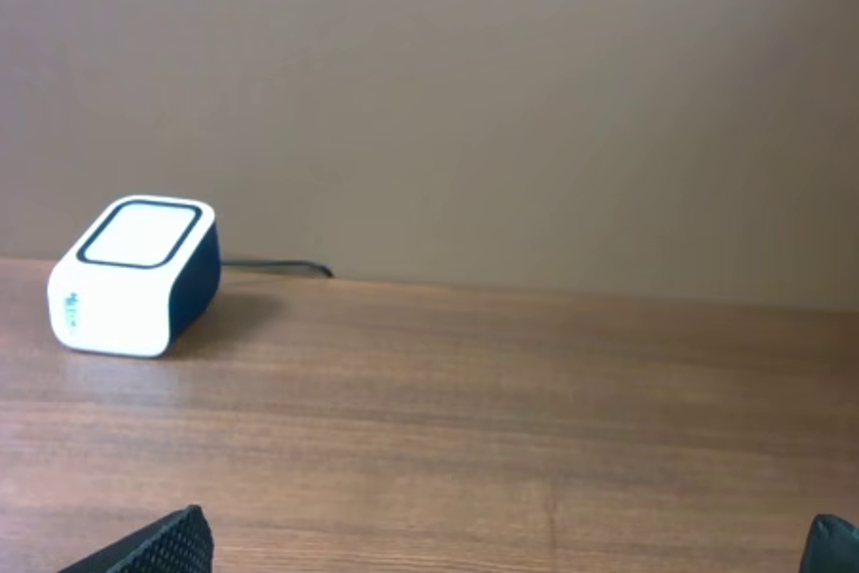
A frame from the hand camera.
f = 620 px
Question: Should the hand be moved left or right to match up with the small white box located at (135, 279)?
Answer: That's left.

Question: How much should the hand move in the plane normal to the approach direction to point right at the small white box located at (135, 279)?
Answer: Move 27.1 centimetres to the left and 8.9 centimetres down.

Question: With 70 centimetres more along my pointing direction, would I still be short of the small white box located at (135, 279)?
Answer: no

